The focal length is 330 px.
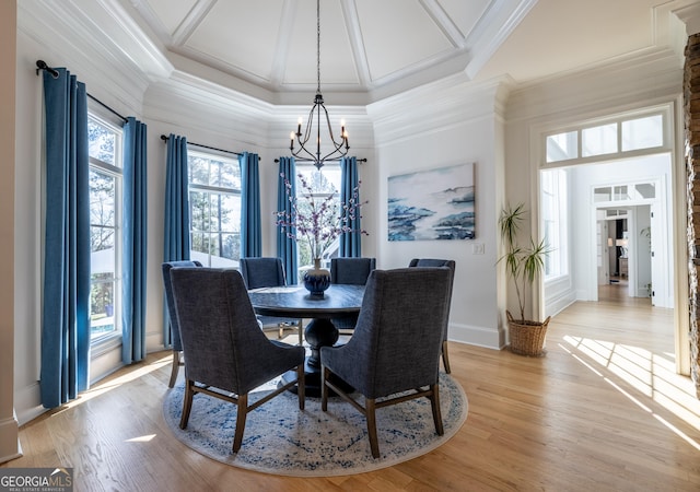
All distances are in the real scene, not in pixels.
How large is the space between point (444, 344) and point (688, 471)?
5.07 ft

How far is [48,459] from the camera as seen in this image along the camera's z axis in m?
1.72

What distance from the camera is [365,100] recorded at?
4344mm

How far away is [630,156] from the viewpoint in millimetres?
3127

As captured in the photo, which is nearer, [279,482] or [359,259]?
[279,482]

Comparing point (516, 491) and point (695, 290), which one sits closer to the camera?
point (516, 491)

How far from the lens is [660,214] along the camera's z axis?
5.56 meters

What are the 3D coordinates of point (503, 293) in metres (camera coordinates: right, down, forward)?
(1.74, 0.54, 3.70)

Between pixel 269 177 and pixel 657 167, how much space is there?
6.42m

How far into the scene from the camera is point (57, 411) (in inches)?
87.8

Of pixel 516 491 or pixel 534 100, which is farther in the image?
pixel 534 100

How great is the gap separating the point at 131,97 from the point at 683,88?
5.05m

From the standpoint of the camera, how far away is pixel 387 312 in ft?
5.48

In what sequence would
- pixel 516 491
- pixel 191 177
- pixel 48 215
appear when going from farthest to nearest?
pixel 191 177
pixel 48 215
pixel 516 491

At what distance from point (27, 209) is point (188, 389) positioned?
1.62m

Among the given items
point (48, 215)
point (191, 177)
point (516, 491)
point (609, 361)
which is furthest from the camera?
point (191, 177)

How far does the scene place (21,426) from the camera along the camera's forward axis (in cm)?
204

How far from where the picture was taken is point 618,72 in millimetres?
3129

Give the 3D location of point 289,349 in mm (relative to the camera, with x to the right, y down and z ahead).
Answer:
(-380, 647, 2047)

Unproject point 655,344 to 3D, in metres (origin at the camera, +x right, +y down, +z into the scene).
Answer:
(3.36, 1.09, 3.60)

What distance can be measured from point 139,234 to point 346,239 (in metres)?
2.38

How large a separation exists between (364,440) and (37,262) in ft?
8.07

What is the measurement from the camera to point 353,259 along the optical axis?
3.71 metres
